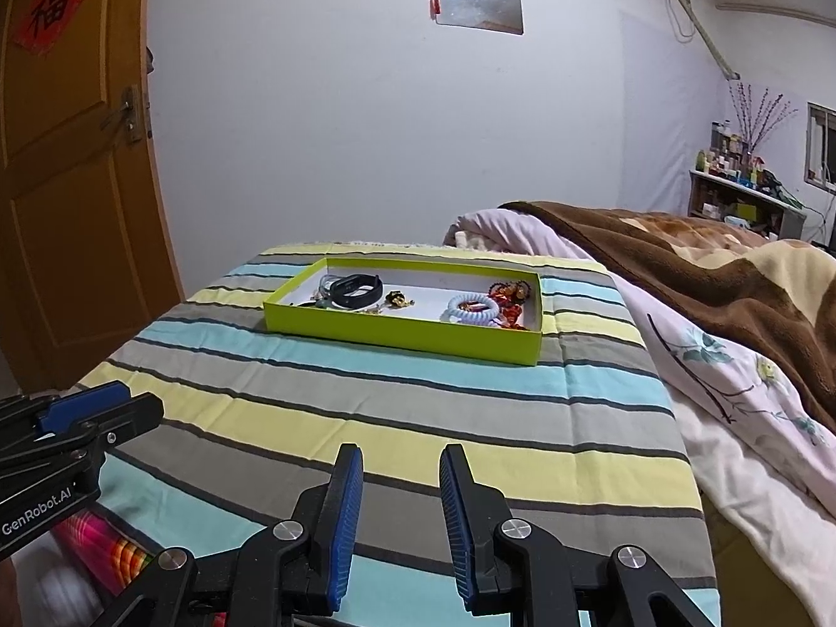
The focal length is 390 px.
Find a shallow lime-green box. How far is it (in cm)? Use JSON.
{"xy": [416, 327], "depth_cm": 34.0}
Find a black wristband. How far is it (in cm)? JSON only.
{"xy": [343, 288], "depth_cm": 45.3}
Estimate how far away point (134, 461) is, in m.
0.238
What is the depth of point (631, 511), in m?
0.193
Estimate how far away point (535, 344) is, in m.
0.316
